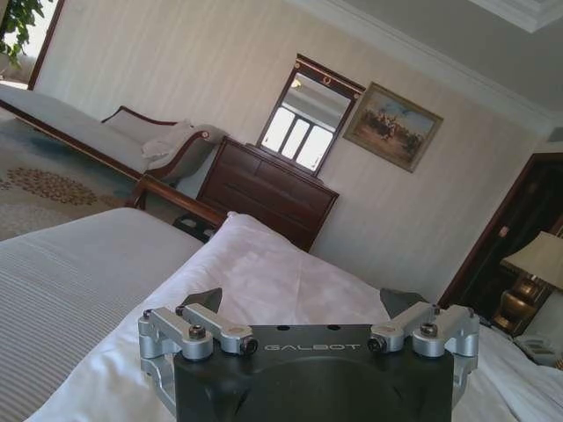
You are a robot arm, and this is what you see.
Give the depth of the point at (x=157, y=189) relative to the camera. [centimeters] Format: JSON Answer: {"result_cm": 167.7}
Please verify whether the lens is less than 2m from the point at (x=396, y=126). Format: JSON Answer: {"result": false}
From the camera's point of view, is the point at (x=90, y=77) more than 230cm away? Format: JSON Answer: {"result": true}
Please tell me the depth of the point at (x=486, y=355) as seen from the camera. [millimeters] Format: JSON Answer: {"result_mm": 1328}
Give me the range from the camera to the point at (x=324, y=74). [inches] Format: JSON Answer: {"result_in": 131.8}
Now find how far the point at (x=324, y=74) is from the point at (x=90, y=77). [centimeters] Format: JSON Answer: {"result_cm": 238.6}
